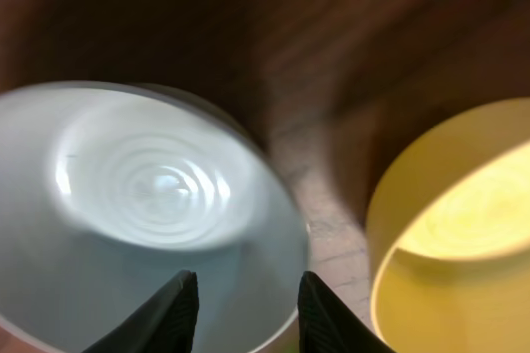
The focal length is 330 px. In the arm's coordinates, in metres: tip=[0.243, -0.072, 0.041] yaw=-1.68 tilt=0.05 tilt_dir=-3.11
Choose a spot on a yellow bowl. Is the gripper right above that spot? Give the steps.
Yellow bowl: pixel (477, 230)
Spot straight below the gripper: (243, 203)
Error right in the image ≈ 0.107 m
Error up in the image ≈ -0.013 m
Image right, in the arm's axes = (cos(yaw), sin(yaw)) = (cos(-1.68), sin(-1.68)) = (-0.109, -0.994)
Image up, in the arm's axes = (-sin(yaw), cos(yaw)) = (0.994, -0.109)
Move = error right × image right + error up × image up = 0.107 × (-0.109, -0.994) + (-0.013) × (0.994, -0.109) = (-0.025, -0.105) m
Target = tip + move = (0.243, -0.072) + (-0.025, -0.105) = (0.218, -0.177) m
Length of the move = √((-0.025)² + (-0.105)²) = 0.108 m
Lined up (within 0.02 m)? 0.108 ≥ 0.02, so no
